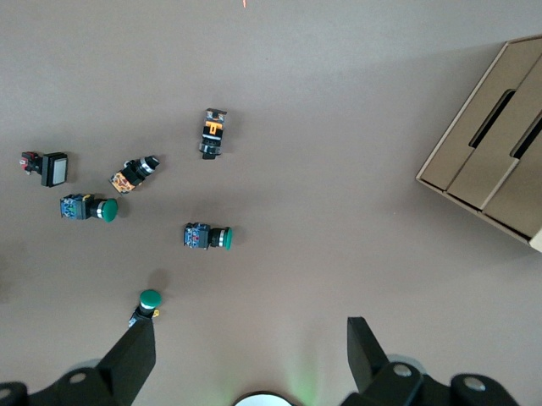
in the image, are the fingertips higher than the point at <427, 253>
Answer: No.
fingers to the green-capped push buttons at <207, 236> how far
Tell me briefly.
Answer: approx 39.7 centimetres
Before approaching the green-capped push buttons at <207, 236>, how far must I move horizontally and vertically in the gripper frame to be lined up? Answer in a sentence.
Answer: It's 9.6 centimetres to the left and 3.8 centimetres down in the gripper's frame.
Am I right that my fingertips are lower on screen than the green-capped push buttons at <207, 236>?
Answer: Yes.
